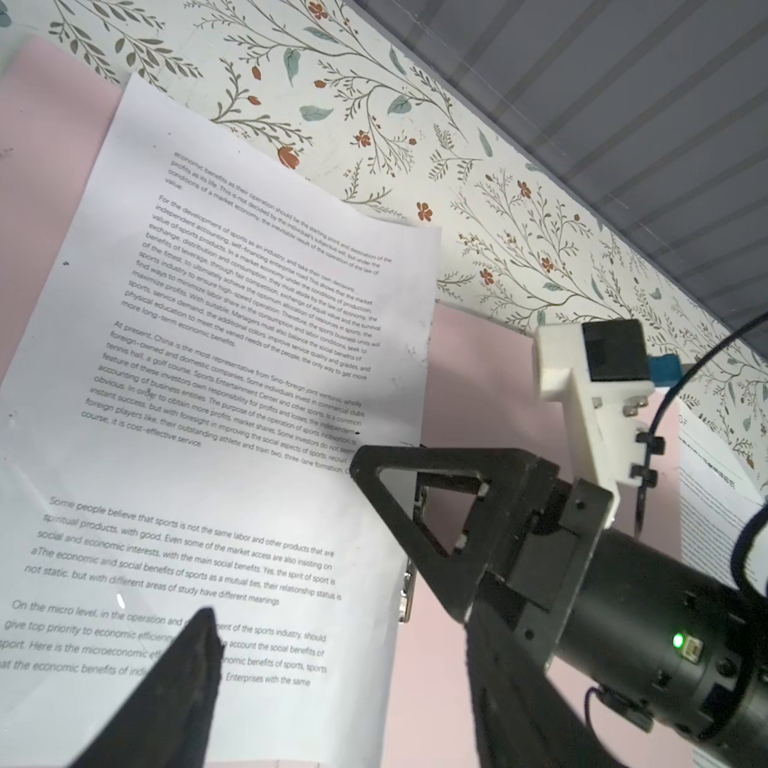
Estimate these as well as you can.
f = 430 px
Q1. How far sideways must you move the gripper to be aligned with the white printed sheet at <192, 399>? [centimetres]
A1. 8 to the left

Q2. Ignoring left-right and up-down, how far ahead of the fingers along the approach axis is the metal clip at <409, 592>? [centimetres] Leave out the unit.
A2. 11

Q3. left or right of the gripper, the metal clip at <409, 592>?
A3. right

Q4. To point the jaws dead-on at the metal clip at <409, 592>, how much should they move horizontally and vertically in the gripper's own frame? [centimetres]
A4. 4 to the right, then 13 down

